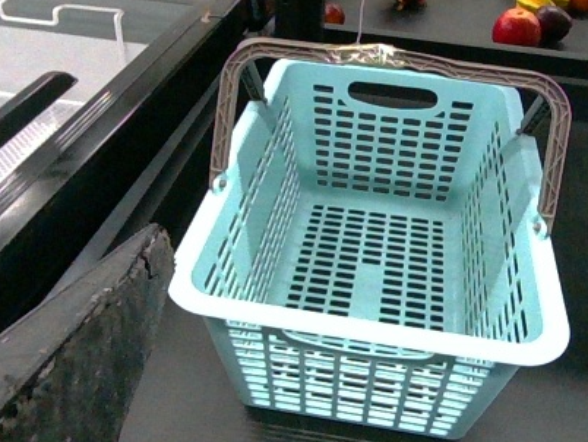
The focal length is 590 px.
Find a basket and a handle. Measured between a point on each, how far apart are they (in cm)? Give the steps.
Basket: at (366, 267), depth ≈ 69.8 cm
Handle: at (12, 117), depth ≈ 62.2 cm
Offset across the image ≈ 42.1 cm
Depth offset = 69.8 - 62.2 = 7.6 cm
Distance = sqrt(offset across the image^2 + depth offset^2) = sqrt(42.1^2 + 7.6^2) = 42.8 cm
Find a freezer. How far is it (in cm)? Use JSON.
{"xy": [31, 92], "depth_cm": 66.2}
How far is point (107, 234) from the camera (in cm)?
63.3
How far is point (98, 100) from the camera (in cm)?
68.9
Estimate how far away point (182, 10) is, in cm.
95.3
